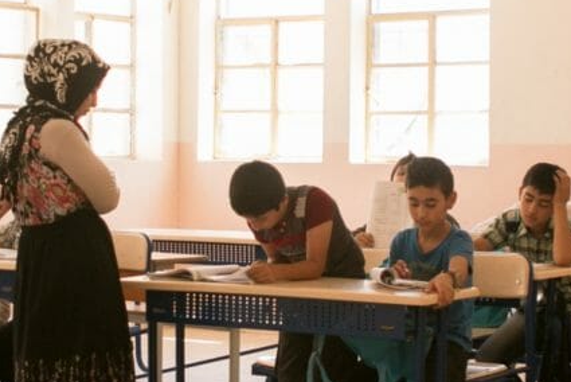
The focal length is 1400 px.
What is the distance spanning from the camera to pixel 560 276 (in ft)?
17.2

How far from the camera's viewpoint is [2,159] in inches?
170

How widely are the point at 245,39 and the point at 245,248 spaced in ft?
11.7

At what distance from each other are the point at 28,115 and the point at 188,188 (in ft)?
20.3

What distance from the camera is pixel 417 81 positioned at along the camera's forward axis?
9.78 metres

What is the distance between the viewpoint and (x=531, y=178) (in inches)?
223

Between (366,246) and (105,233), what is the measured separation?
236cm

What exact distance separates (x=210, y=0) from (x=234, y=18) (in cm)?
23

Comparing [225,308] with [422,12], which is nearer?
[225,308]

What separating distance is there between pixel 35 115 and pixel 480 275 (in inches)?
67.3

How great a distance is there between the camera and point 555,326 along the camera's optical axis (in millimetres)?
5471

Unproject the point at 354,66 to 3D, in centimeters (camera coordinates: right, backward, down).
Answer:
(48, -982, -87)

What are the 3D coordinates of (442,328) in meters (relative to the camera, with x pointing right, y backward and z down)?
(0.49, -4.44, 0.43)

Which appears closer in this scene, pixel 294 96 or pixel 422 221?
pixel 422 221

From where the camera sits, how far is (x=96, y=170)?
4.16 meters

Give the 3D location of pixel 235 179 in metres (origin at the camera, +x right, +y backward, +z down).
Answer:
(-0.16, -4.47, -0.04)

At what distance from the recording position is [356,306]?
14.2 feet

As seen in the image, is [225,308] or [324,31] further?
[324,31]

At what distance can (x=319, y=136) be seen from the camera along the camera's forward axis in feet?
33.3

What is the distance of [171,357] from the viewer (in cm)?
835

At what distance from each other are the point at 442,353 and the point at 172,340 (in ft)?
14.5
